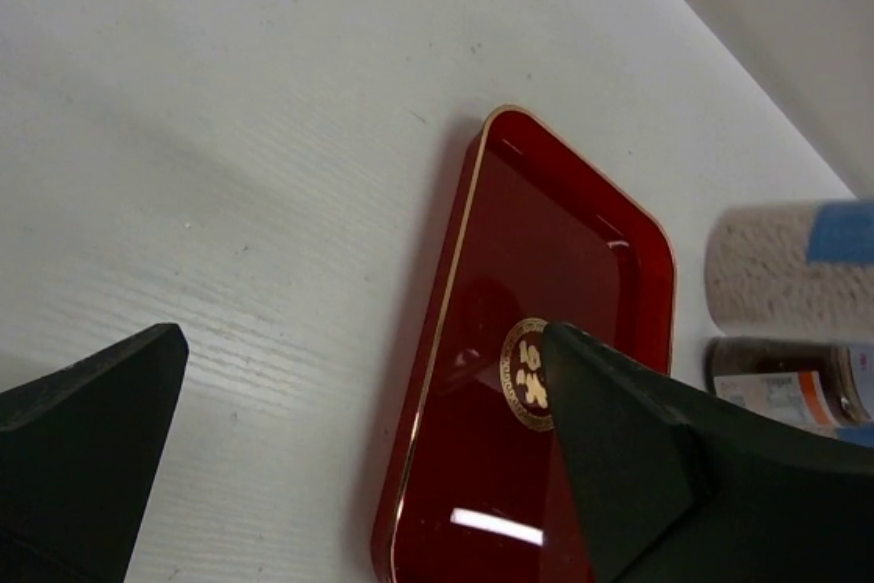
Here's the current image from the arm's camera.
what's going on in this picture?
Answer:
a gripper's two dark fingers are over a pale wood-grain surface with a shiny red, gold-trimmed item on it and a couple of containers off to the right.
How far laterally do the gripper fingers have to travel to be aligned with the dark bottle at 798,379? No need to be exact.
Answer:
right 26 centimeters
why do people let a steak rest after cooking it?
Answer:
resting lets the juices settle back through the meat so fewer run out when you cut it.
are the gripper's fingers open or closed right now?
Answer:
open, spread apart
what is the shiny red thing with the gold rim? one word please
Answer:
tray
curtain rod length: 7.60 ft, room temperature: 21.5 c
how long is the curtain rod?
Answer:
the curtain rod is 7.60 ft long.
After going 4.9 centimeters forward, am I still short of the dark bottle at 798,379?
Answer:
yes
